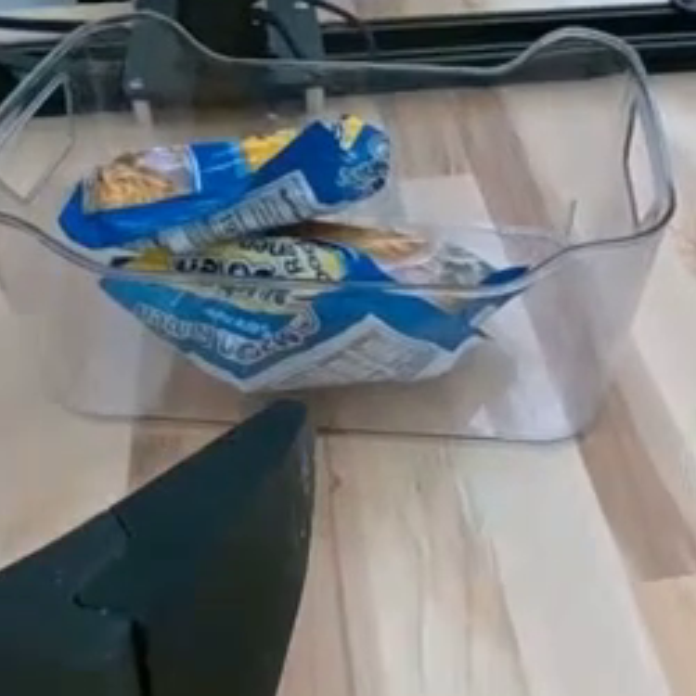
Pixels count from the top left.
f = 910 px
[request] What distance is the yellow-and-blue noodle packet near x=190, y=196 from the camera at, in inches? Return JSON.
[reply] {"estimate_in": 13.7}
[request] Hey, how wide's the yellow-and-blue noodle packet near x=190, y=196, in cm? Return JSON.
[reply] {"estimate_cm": 3.9}
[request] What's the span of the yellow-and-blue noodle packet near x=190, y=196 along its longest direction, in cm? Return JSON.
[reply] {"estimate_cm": 12.9}
